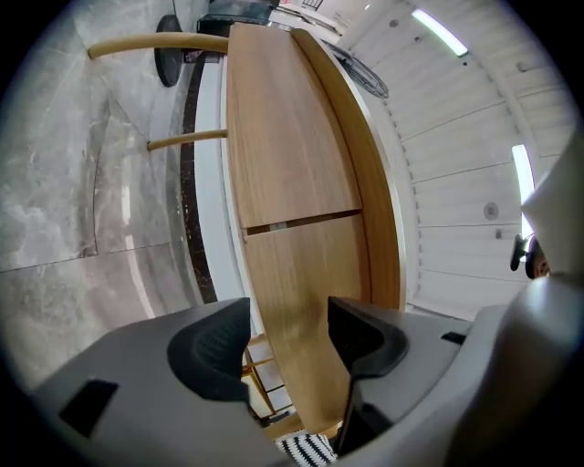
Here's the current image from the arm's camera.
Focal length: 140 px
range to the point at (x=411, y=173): 1340 mm
